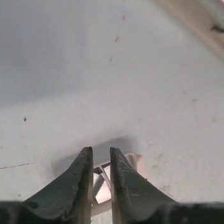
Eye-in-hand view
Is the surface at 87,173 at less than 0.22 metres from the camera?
yes
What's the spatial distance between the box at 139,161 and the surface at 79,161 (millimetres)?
100 millimetres
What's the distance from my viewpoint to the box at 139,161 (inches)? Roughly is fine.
8 inches
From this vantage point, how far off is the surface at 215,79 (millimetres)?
222 millimetres
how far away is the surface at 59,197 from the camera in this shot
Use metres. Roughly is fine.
0.08 metres
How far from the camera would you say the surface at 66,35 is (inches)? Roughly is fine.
7 inches
